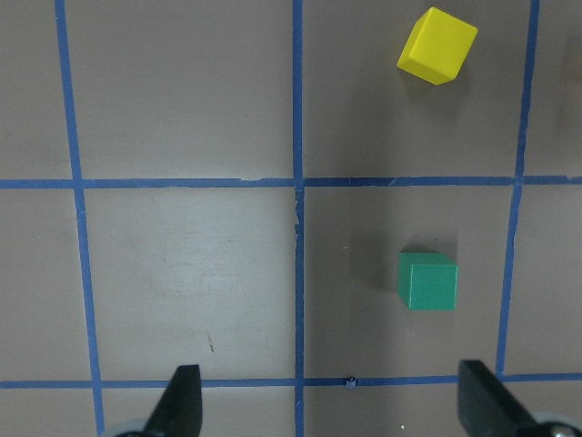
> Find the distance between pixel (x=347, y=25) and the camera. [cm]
43.0cm
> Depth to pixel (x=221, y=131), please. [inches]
17.6in
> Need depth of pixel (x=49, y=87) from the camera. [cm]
43.5cm
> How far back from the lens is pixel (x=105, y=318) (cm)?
48.3cm
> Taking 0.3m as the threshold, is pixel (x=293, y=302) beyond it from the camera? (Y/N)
Y
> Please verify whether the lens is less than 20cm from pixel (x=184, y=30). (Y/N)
N
